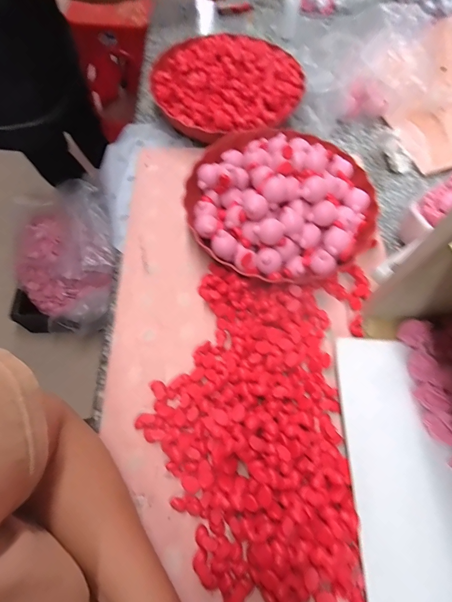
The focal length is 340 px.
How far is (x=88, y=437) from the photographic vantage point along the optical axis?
0.971 ft

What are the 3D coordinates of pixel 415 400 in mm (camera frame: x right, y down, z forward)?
(195, 102, 348)

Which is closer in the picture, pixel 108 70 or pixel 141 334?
pixel 141 334

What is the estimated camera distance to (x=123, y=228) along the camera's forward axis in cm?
46.2

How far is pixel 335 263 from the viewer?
0.393 m

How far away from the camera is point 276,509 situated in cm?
30.9

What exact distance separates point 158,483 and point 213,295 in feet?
0.665

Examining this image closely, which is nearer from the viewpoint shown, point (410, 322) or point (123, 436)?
point (123, 436)

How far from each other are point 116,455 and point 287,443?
0.171 m

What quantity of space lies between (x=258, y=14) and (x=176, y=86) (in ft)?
1.263

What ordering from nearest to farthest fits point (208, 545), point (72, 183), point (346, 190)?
point (208, 545) → point (346, 190) → point (72, 183)

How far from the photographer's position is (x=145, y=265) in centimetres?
43.9

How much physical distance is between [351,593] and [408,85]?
26.65 inches

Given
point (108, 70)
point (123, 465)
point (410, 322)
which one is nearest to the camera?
point (123, 465)

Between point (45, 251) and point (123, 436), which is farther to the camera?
point (45, 251)

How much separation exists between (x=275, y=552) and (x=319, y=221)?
340 millimetres

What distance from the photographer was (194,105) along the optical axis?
1.627ft

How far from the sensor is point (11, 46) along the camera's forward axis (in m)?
0.728

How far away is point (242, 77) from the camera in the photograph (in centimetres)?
49.7

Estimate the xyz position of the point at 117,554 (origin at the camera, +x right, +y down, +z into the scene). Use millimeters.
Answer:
(-84, 196, 260)

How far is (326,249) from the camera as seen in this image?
39.1 centimetres

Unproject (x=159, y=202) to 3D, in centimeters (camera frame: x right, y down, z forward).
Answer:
(-9.2, -13.7, 46.9)

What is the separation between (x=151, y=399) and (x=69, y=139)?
3.024 ft
